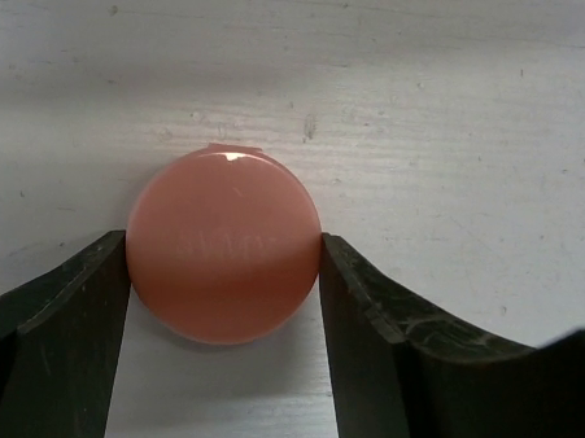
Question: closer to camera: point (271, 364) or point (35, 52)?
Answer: point (35, 52)

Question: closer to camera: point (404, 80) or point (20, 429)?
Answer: point (20, 429)

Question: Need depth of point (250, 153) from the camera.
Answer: approx. 14 centimeters

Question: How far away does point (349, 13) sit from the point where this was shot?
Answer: approx. 16 centimeters

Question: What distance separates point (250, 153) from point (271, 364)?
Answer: approx. 7 centimeters

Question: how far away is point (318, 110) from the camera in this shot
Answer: approx. 16 centimeters

